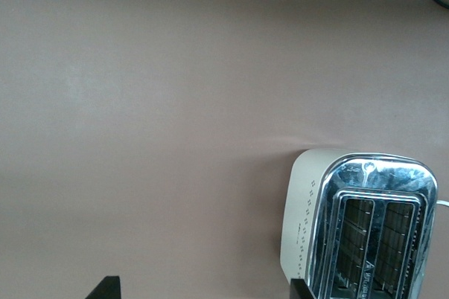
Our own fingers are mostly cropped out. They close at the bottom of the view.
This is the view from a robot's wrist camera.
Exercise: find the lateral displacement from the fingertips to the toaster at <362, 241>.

18.6 centimeters right, roughly.

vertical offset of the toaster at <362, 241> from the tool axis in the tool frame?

The gripper should go 4.2 centimeters down.

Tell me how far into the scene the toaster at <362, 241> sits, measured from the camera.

Estimated at 36.5 centimeters.

